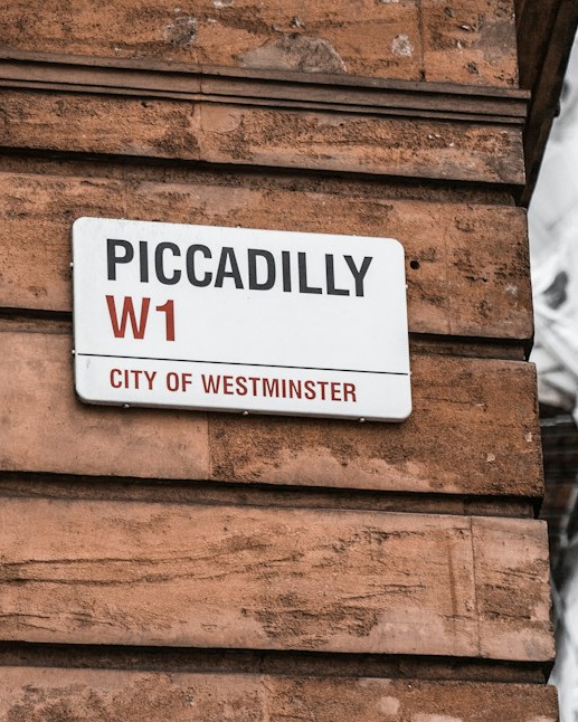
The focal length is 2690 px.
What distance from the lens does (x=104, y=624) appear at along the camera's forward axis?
773 centimetres

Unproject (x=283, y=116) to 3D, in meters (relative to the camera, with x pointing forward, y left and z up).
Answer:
(8.61, 0.02, 0.78)

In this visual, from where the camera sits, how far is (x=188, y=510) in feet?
26.1

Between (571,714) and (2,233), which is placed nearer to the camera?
(2,233)

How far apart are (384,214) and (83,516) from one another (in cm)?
146

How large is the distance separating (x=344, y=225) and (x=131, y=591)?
1444 millimetres

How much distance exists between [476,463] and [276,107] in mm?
1321

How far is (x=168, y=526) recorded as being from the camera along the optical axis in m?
7.93

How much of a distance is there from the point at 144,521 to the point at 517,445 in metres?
1.21

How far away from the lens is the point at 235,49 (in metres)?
8.66

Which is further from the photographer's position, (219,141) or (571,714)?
(571,714)

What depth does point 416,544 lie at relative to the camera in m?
8.09

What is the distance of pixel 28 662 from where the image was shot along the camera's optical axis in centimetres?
766

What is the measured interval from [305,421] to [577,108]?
26.9 m

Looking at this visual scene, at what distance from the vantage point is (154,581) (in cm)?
783

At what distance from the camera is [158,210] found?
27.4ft

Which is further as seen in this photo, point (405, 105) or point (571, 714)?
point (571, 714)

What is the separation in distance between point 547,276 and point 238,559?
26879 millimetres

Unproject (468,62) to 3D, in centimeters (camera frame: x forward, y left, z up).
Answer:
(887, -59, 99)

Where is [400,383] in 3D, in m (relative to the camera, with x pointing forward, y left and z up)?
(8.29, -0.34, -0.07)

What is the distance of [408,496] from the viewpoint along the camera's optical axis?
8.19 meters
